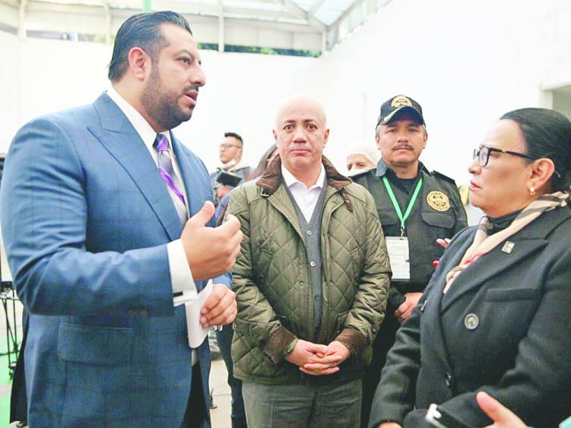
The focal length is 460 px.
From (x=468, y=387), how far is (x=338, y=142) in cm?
1031

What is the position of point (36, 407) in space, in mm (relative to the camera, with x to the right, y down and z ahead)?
(-628, 486, 1179)

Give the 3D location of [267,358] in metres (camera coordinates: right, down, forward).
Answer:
(-0.07, 0.58, 1.86)

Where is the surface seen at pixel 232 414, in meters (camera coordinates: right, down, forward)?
(-0.30, 1.12, 2.59)

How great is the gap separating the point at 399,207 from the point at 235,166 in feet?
9.45

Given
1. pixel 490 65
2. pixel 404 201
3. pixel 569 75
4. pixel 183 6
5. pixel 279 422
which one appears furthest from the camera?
pixel 183 6

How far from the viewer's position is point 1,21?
32.4 ft

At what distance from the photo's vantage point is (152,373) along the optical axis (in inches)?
48.0

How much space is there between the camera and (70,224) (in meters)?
1.07

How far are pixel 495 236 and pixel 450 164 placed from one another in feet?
20.2

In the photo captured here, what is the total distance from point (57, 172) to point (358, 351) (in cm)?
133

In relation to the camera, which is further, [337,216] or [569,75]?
[569,75]

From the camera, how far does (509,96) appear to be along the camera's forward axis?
5.90 m

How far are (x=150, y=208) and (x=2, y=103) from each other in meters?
10.5

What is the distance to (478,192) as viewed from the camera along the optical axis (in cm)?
145

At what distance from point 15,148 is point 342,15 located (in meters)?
11.3

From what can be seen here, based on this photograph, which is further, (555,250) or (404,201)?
(404,201)

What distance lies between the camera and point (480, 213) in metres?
6.28

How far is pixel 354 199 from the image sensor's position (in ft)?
6.92

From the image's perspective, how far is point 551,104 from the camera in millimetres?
5477

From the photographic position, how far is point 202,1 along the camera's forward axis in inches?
429

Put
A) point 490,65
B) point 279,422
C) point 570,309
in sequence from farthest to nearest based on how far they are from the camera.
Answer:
point 490,65 > point 279,422 > point 570,309

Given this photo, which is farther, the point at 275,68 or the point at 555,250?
the point at 275,68
